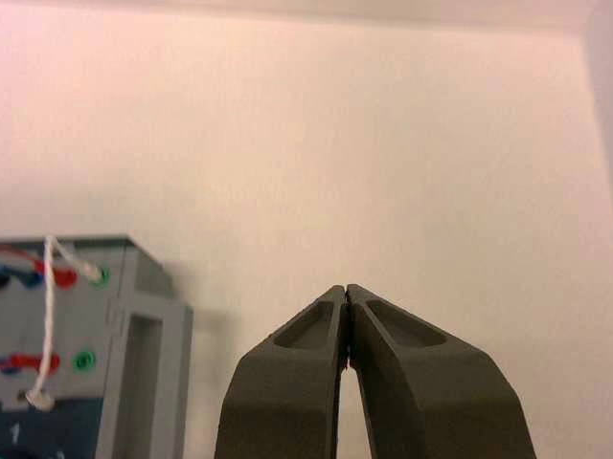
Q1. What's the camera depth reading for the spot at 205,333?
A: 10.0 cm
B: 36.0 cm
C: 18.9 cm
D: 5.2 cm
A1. B

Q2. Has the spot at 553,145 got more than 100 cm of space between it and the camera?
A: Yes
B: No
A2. B

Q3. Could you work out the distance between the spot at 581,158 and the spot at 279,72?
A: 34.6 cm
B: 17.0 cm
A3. A

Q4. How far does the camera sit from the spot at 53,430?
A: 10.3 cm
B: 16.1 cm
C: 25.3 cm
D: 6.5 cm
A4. C

